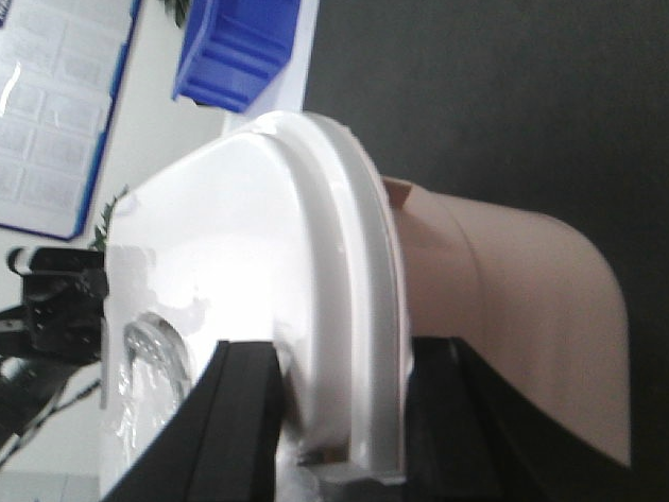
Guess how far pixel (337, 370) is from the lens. 105 mm.
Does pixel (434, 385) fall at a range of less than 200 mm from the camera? Yes.
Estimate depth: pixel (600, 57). 255 mm.
